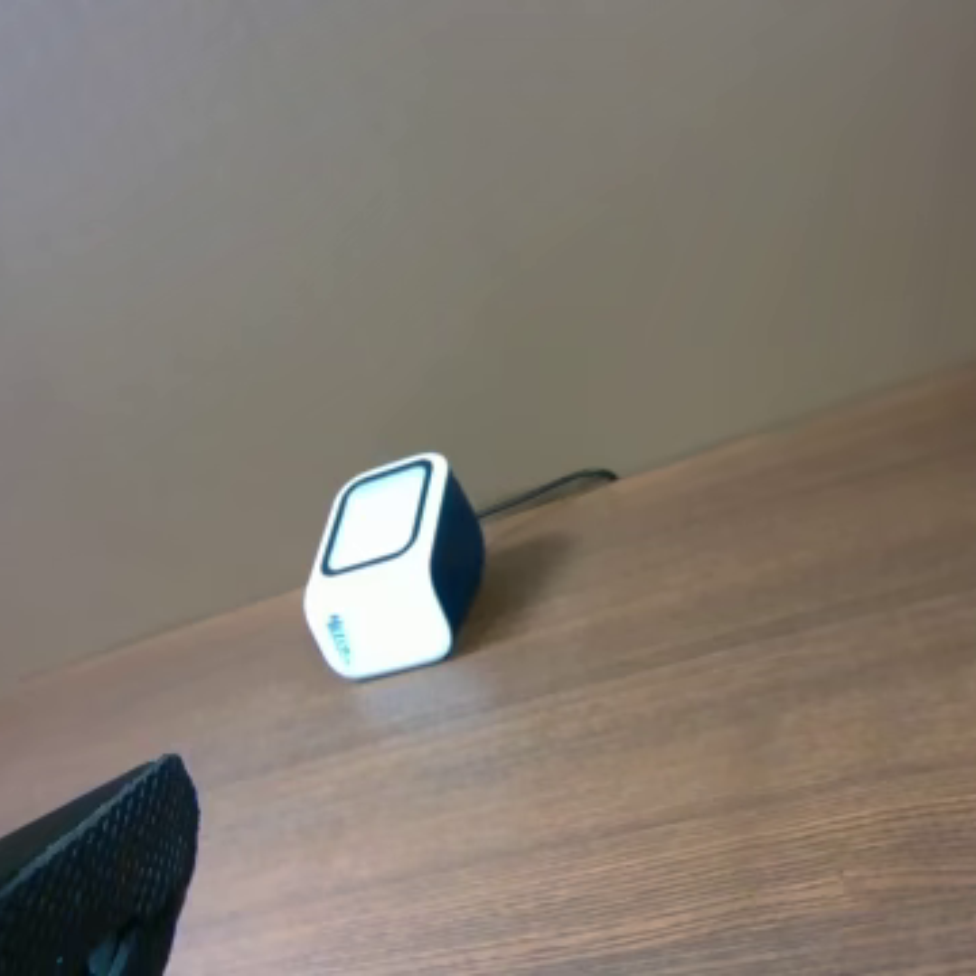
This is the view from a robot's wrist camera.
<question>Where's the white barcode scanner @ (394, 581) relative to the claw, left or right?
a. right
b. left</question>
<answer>b</answer>
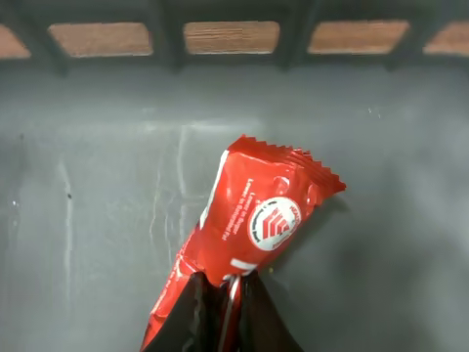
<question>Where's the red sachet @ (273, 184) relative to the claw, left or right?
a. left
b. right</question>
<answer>b</answer>
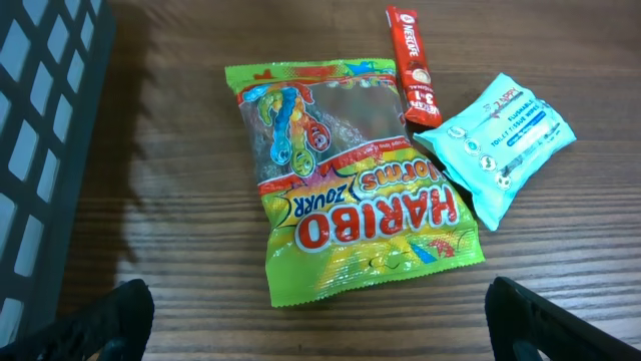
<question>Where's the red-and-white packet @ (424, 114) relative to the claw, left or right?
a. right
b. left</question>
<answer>a</answer>
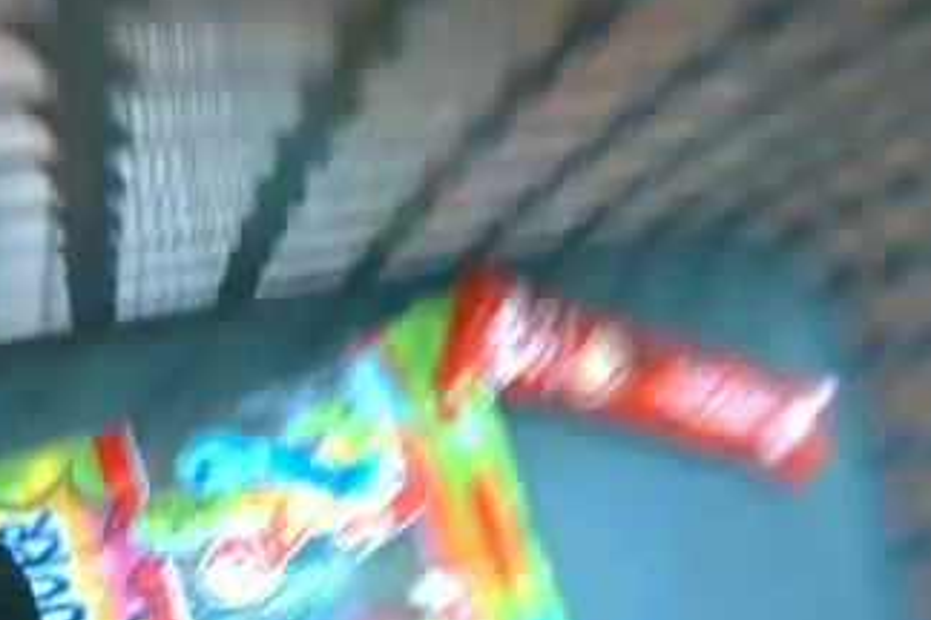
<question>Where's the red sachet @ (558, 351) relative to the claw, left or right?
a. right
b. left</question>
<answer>a</answer>
